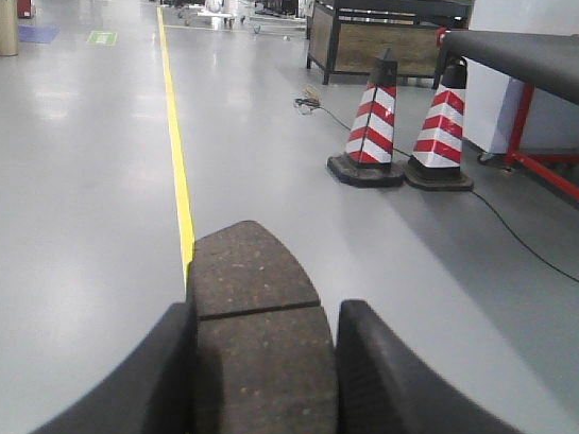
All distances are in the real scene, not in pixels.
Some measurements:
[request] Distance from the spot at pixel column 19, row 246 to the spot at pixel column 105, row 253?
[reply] about 0.31 meters
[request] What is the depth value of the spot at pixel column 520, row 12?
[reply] about 2.87 meters
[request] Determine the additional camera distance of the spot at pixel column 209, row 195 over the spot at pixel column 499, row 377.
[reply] about 0.85 meters
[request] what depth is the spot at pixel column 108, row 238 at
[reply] about 2.03 meters
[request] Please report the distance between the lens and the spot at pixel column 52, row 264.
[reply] about 1.83 meters
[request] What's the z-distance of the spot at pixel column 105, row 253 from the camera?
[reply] about 1.93 meters
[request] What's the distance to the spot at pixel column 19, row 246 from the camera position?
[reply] about 1.91 meters
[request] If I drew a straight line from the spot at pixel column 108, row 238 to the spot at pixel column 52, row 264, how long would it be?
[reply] about 0.25 meters
